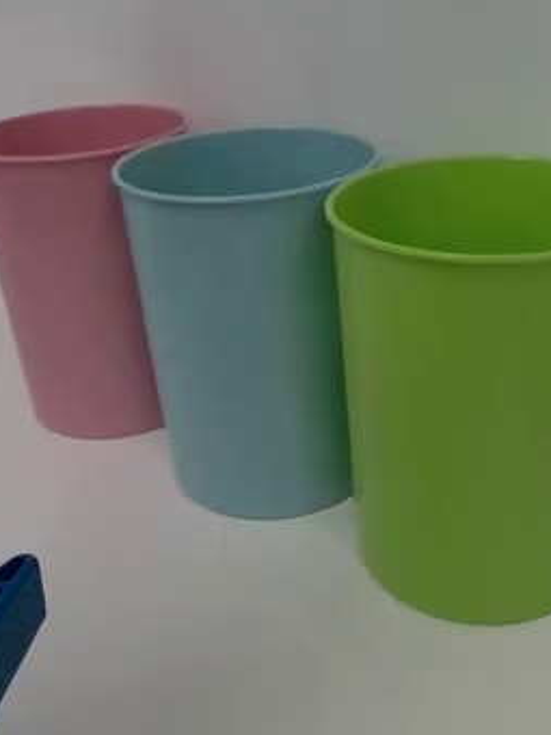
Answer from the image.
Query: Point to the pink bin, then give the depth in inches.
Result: <61, 269>, 23.7 inches
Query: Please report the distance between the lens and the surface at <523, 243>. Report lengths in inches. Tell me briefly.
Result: The distance between the lens and the surface at <523, 243> is 19.4 inches.
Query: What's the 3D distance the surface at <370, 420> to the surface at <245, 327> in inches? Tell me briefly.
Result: The distance separating the surface at <370, 420> and the surface at <245, 327> is roughly 3.8 inches.
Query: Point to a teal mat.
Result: The camera can't see the teal mat from here.
